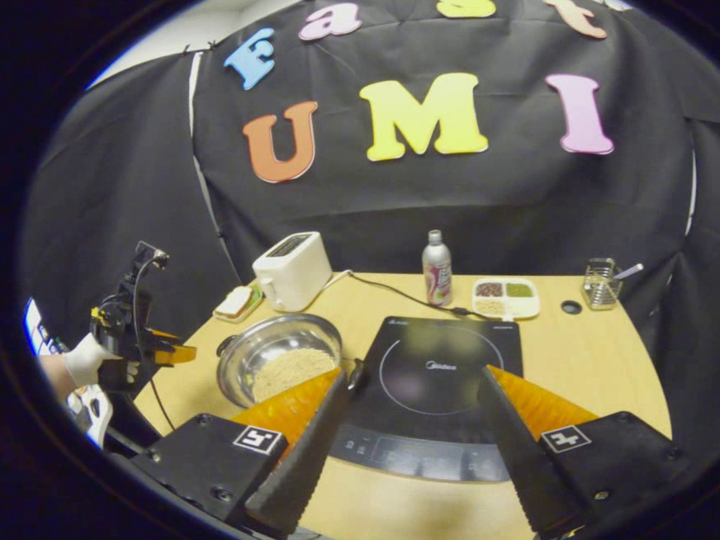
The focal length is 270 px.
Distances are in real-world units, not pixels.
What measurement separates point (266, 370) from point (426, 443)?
37.4cm

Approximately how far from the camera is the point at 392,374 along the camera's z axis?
41.3cm

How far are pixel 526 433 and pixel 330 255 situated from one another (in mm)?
943

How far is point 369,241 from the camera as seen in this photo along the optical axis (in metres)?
0.89

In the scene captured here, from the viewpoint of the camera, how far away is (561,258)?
2.147ft

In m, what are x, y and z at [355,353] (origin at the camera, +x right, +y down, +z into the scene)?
(-0.014, 0.198, 0.537)

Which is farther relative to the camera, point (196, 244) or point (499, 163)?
point (196, 244)

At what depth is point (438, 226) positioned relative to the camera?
773 millimetres

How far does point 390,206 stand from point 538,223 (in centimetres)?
45.2

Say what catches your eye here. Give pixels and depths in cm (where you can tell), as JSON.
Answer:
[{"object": "small wire rack", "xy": [602, 281]}, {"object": "divided tray", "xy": [505, 296], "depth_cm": 57.2}, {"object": "pot", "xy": [243, 361], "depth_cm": 51.8}, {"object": "cooktop", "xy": [441, 365], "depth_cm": 39.8}, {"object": "cable", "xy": [400, 294]}]

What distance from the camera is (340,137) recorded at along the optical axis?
73.9 centimetres

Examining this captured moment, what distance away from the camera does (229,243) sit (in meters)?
1.14

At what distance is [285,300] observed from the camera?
0.70m

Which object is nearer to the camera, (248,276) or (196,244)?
(196,244)

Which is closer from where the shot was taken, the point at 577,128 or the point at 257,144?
the point at 577,128

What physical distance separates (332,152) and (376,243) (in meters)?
0.37

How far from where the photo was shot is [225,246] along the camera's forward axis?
113.5 cm

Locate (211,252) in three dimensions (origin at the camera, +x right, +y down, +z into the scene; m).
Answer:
(-0.668, -0.088, 1.057)
